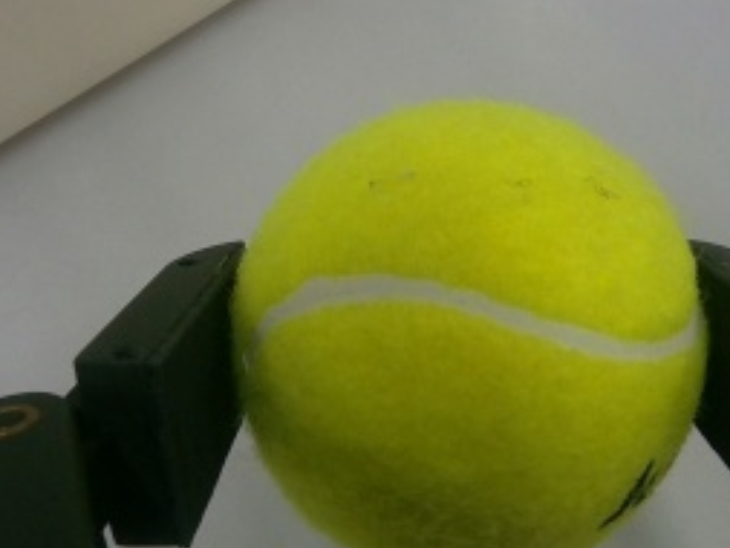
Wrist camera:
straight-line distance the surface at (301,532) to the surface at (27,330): 0.09 metres
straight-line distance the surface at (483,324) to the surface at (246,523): 0.11 metres
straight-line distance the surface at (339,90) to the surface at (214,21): 0.04 metres
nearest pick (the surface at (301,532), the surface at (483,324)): The surface at (483,324)
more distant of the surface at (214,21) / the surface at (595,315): The surface at (214,21)
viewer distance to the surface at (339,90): 0.17 metres
